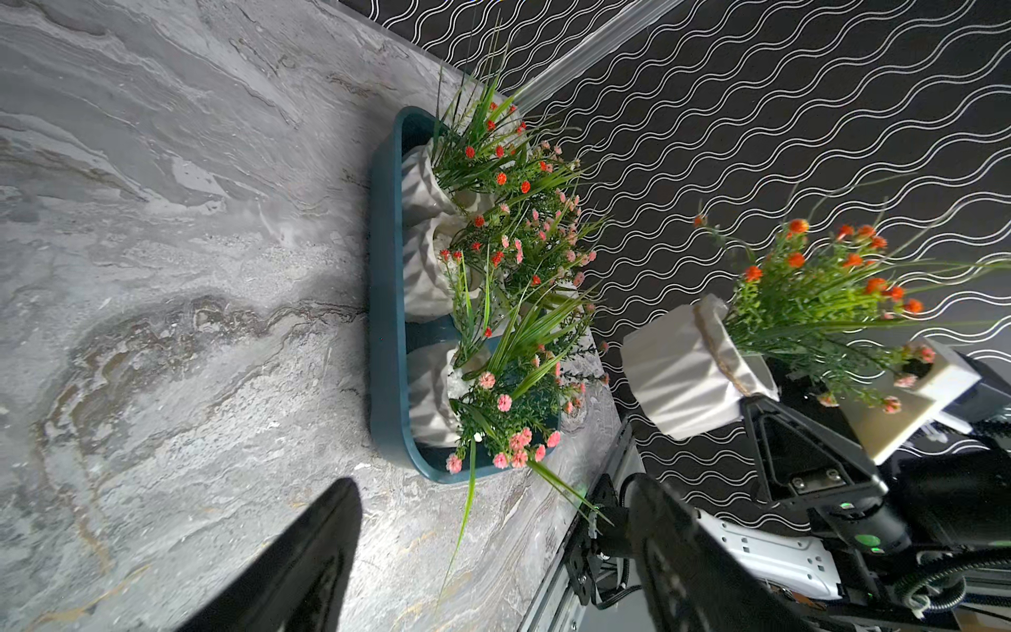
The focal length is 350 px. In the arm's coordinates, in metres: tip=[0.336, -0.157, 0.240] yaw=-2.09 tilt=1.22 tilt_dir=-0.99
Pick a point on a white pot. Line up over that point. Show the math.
White pot: at (682, 389)
Going straight down, the gripper lands at: (211, 508)
Gap right in the picture ~ 0.223 m
Gap up in the picture ~ 0.078 m
Picture right, in the arm's axes = (cos(yaw), sin(yaw)) = (cos(-2.09), sin(-2.09)) = (-0.496, -0.868)
Picture up, in the arm's axes = (-sin(yaw), cos(yaw)) = (0.868, -0.496)
Move = gap right * picture right + gap up * picture up = 0.223 * (-0.496, -0.868) + 0.078 * (0.868, -0.496) = (-0.043, -0.232) m
Goal = tip + move = (0.336, -0.157) + (-0.043, -0.232) = (0.293, -0.389) m
Distance to move = sqrt((-0.043)**2 + (-0.232)**2) = 0.236 m
Lined up to begin with (within 0.02 m)? 0.236 >= 0.02, so no
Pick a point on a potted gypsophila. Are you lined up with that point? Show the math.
Potted gypsophila: at (826, 288)
Going straight down, the gripper lands at: (211, 508)
Gap right in the picture ~ 0.242 m
Gap up in the picture ~ 0.133 m
Picture right, in the arm's axes = (cos(yaw), sin(yaw)) = (cos(-2.09), sin(-2.09)) = (-0.496, -0.868)
Picture up, in the arm's axes = (-sin(yaw), cos(yaw)) = (0.868, -0.496)
Move = gap right * picture right + gap up * picture up = 0.242 * (-0.496, -0.868) + 0.133 * (0.868, -0.496) = (-0.005, -0.276) m
Goal = tip + move = (0.336, -0.157) + (-0.005, -0.276) = (0.331, -0.433) m
Distance to move = sqrt((-0.005)**2 + (-0.276)**2) = 0.276 m
Lined up (within 0.02 m)? 0.276 >= 0.02, so no
